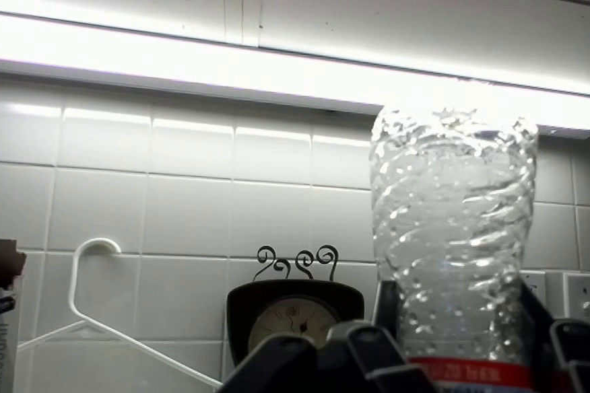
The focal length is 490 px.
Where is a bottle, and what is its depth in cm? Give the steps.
Position in the image: (452, 153)
Opposite edges: (376, 261), (521, 262)
Apparent size = √((521 − 376)² + (262 − 261)²) = 145 px
Real size ≈ 4.3 cm
Depth = focal length × real size ÷ apparent size = 490 × 4.3 ÷ 145 = 14.5 cm
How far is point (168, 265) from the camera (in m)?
0.672
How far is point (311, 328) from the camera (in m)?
0.657
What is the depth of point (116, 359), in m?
0.635
